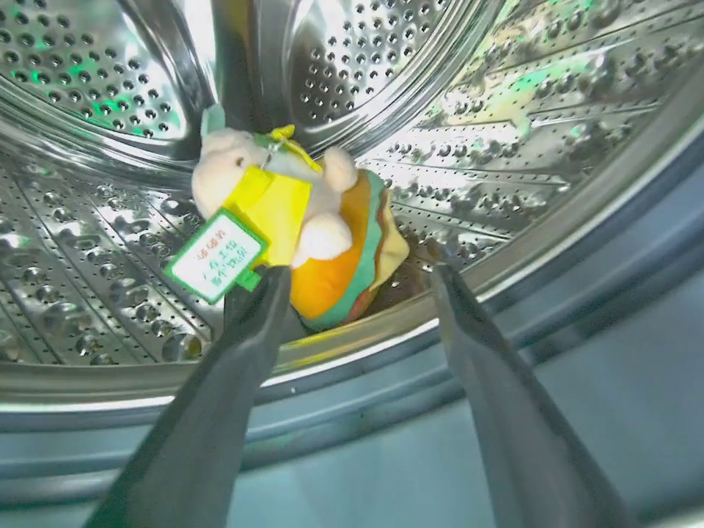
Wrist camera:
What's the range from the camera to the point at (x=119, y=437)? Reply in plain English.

5.4 in or so.

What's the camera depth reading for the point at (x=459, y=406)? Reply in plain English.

Roughly 5.2 in.

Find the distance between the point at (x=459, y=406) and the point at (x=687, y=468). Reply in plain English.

My estimate is 2.6 in.

